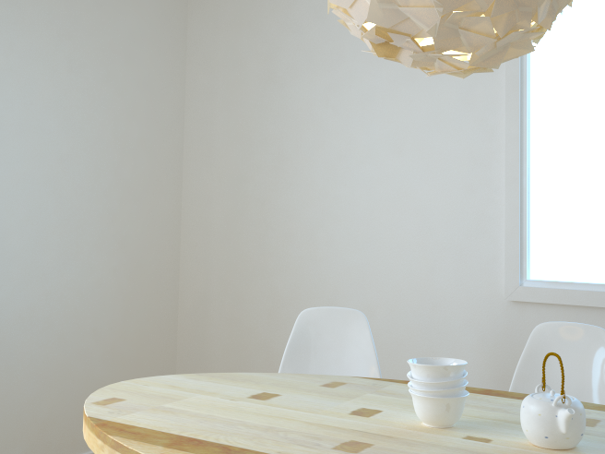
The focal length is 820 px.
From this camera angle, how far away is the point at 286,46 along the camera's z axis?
4.23m

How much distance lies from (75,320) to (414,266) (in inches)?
64.7

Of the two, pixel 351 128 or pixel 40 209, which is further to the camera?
pixel 351 128

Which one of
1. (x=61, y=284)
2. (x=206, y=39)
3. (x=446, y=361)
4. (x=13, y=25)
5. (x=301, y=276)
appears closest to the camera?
(x=446, y=361)

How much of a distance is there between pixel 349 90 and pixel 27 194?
160 cm

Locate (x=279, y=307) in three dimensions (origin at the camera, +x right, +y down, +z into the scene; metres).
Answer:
(-0.12, 0.41, 4.25)

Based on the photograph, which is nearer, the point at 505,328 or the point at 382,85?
the point at 505,328

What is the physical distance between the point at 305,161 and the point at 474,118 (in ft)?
3.02

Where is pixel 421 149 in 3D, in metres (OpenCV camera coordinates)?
(0.56, -0.37, 3.83)

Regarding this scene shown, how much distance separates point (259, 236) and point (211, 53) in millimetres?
1073

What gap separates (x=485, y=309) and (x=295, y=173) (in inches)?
46.8

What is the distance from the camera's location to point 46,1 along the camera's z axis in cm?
375

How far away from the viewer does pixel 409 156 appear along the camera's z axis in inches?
152

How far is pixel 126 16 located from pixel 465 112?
1823 millimetres

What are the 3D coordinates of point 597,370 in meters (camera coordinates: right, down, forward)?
(0.98, 0.47, 2.74)

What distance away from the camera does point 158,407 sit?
2231mm

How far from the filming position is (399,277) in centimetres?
389

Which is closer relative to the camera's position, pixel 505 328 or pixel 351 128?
pixel 505 328

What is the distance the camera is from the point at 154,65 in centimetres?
438

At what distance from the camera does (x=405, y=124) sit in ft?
12.7

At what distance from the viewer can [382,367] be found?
394cm

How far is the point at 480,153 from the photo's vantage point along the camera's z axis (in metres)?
3.67

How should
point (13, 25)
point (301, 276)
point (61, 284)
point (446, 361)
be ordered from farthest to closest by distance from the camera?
1. point (301, 276)
2. point (61, 284)
3. point (13, 25)
4. point (446, 361)
